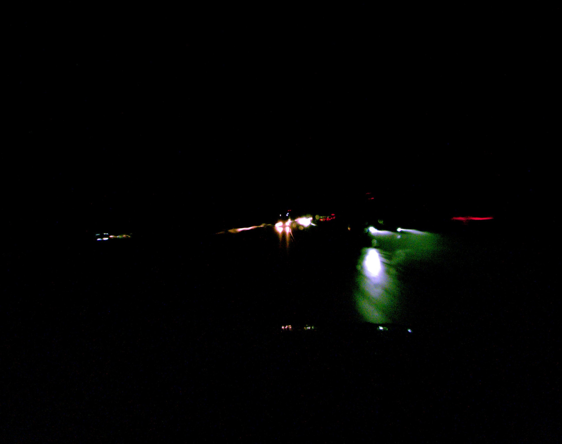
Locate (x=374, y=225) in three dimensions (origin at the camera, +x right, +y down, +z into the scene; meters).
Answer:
(7.25, 0.09, 15.50)

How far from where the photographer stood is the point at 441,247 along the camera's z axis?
36.4 feet

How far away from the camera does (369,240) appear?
583 inches

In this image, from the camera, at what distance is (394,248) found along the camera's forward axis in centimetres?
1089

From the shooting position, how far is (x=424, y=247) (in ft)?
37.6

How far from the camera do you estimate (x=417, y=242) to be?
1429 centimetres

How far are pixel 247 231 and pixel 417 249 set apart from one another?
90.7 ft

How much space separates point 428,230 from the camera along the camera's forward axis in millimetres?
13280

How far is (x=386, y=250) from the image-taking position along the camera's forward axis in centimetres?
1076

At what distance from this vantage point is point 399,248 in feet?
36.1

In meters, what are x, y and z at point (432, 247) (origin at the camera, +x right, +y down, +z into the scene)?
(8.67, 1.32, 11.34)

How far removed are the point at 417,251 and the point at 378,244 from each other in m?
3.11

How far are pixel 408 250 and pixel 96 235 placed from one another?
3298 cm

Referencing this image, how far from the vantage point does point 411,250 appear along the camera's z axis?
1023 cm

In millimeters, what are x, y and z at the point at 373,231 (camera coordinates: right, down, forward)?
(6802, 549, 14771)
